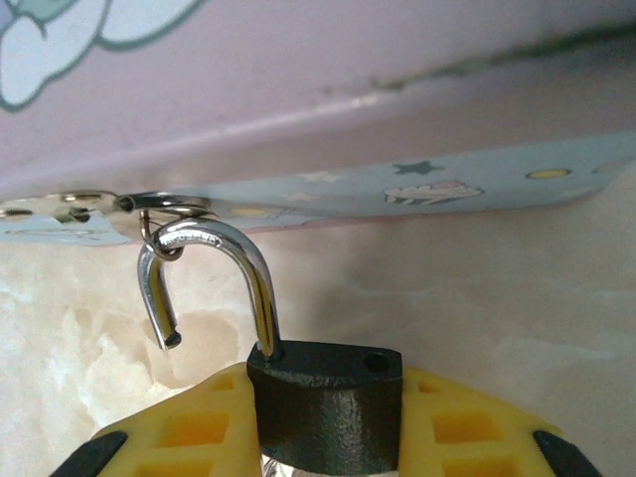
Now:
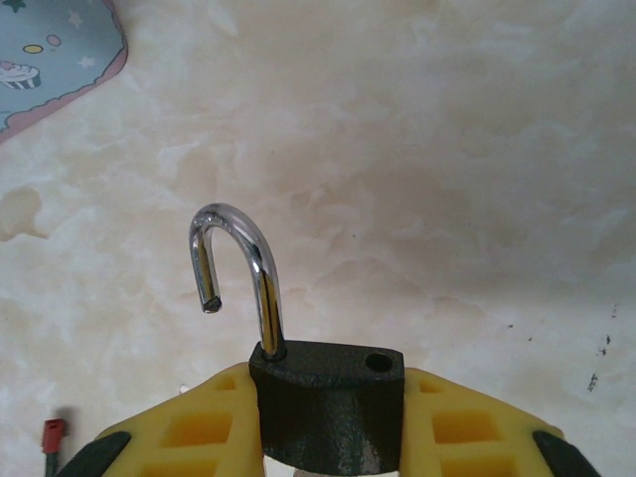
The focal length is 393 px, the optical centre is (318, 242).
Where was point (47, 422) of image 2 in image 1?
out of view
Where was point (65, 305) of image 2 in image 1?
out of view
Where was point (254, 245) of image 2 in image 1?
moved
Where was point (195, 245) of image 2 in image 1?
moved
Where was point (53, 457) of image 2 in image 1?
out of view
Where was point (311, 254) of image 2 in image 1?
out of view
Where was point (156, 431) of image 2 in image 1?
on the gripper
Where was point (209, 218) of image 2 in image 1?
moved
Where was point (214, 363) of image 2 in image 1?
out of view
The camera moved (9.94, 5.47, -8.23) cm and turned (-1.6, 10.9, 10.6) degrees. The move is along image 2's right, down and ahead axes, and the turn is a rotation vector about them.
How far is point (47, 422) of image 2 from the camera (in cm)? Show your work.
Match in image 1: out of view, so can't triangulate
Depth ≈ 18.8 cm
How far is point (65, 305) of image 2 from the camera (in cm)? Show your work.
Match in image 1: out of view, so can't triangulate
Depth ≈ 19.2 cm
